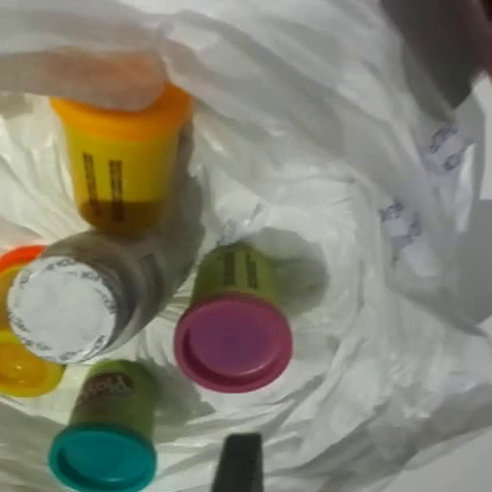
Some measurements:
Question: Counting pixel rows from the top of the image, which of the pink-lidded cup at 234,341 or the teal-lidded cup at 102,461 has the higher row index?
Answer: the teal-lidded cup

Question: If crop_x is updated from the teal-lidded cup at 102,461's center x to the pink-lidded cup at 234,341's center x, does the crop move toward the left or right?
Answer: right

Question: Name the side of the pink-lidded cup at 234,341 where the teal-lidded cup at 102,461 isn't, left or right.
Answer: right

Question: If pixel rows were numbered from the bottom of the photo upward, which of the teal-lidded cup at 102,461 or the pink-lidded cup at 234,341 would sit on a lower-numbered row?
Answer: the teal-lidded cup

